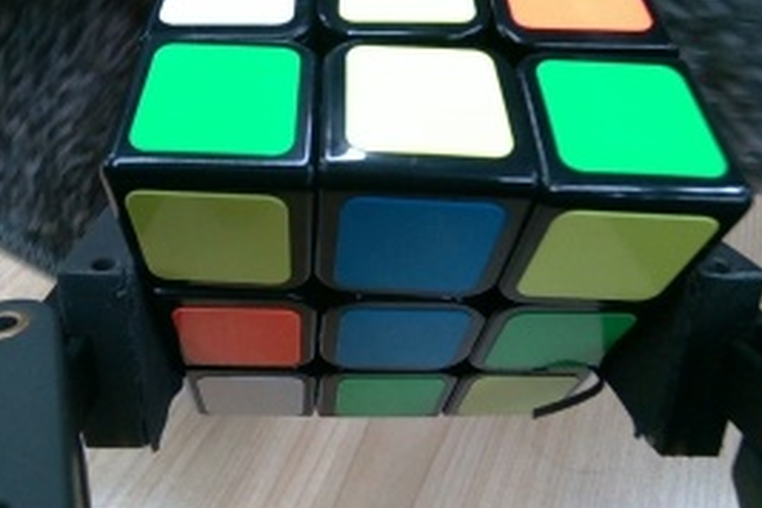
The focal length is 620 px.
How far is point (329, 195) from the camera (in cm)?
6.3
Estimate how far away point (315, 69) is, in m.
0.069
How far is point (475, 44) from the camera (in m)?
0.074
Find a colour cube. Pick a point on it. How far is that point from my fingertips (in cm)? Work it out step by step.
Where the fingertips would meet: at (369, 232), depth ~ 11.2 cm
Colour cube: at (420, 175), depth ~ 6.1 cm
Forward = object depth - fingertip depth = 6.1 - 11.2 = -5.1 cm
Right of the fingertips ~ 0.0 cm
Down from the fingertips ~ -0.9 cm
Total distance = sqrt(forward**2 + right**2 + down**2) = sqrt((-5.1)**2 + 0.0**2 + (-0.9)**2) = 5.2 cm
